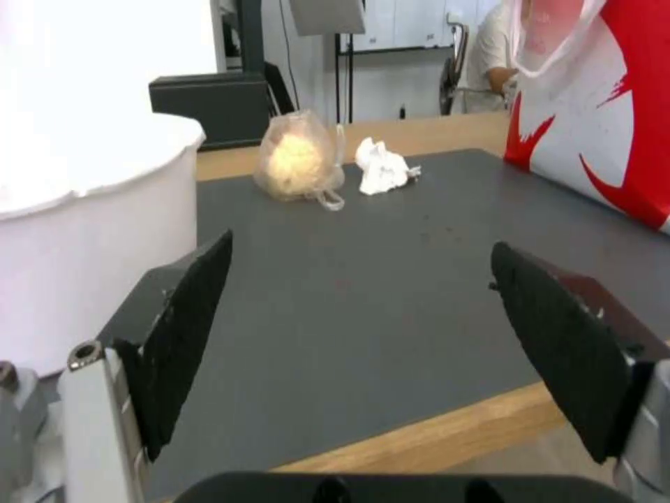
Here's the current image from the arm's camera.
the spot at (165, 179) observed depth: 22 centimeters
the ball at (299, 158) observed depth: 41 centimeters
range to the spot at (610, 119): 35 centimeters
measured depth of the spot at (225, 109): 62 centimeters
depth to the spot at (91, 217): 18 centimeters
